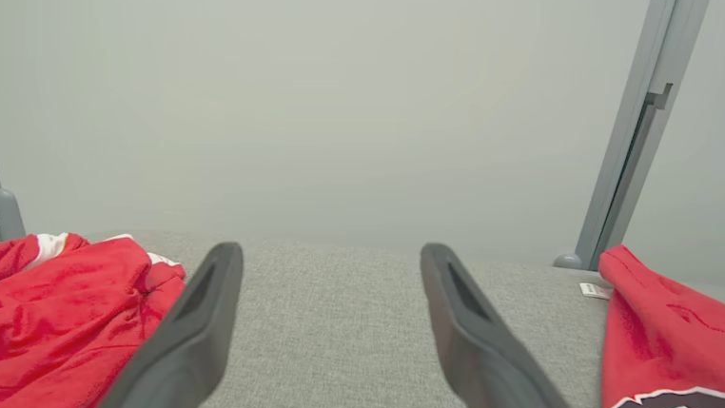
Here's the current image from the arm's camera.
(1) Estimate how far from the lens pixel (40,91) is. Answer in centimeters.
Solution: Around 70.4 cm.
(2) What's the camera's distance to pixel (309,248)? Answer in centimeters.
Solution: Around 43.6 cm.
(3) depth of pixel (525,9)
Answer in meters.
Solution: Around 0.599 m.
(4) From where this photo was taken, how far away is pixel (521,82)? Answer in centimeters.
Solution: Around 63.1 cm.
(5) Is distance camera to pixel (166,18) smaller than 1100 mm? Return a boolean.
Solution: True
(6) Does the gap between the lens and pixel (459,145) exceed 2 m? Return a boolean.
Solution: False
